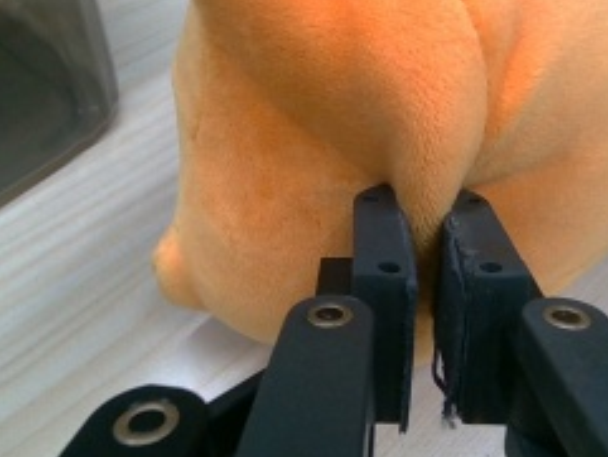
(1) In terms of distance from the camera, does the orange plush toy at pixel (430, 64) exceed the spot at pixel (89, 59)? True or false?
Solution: False
